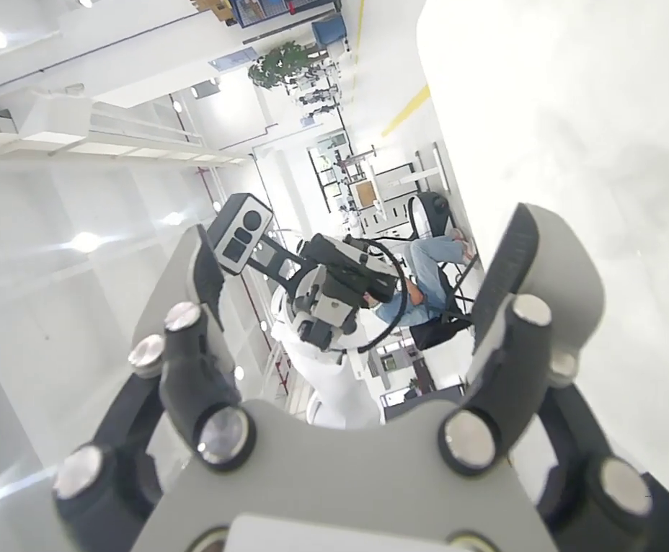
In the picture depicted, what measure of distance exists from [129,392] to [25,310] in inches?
199.87

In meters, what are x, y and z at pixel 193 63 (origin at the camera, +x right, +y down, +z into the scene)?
(-2.058, -3.099, 4.207)

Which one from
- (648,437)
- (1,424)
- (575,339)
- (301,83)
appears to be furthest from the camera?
(301,83)

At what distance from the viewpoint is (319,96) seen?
5.807 meters

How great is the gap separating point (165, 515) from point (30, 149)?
6071 mm

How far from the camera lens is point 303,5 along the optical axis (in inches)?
150.42

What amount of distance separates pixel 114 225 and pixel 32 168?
1.185 m

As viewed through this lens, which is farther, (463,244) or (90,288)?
(90,288)

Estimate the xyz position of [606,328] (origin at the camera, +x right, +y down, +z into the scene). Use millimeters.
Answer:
(265, 47, 316)

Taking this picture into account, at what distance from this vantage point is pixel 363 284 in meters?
0.260

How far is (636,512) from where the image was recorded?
5.8 cm

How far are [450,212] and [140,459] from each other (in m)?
3.033

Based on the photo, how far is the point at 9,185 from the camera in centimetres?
391.8

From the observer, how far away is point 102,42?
4.056 metres

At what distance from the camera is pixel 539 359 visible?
6.8cm

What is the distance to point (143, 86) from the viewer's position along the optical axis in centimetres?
443.0

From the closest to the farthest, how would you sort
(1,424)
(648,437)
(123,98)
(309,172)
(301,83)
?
(648,437), (1,424), (123,98), (301,83), (309,172)

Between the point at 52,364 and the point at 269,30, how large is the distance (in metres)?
4.952

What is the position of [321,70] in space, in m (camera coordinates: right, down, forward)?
(-0.251, -3.779, 5.260)

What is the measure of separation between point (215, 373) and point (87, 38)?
6.188m

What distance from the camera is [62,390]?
13.409 feet

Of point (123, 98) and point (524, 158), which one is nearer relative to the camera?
point (524, 158)

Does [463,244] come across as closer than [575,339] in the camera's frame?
No
